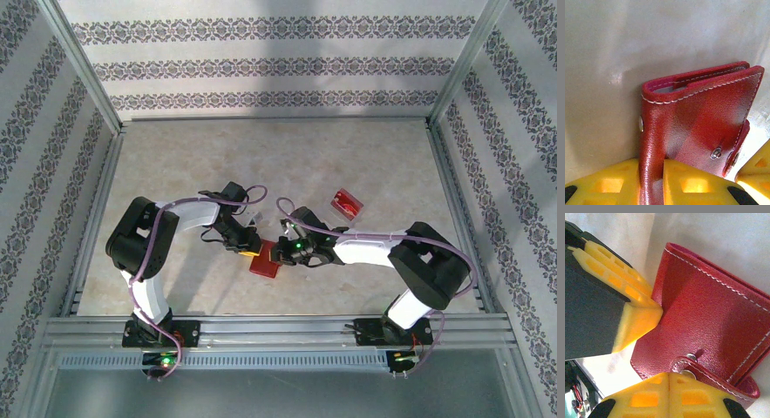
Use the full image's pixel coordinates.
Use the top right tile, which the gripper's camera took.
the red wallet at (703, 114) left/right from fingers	right: 2.4 centimetres
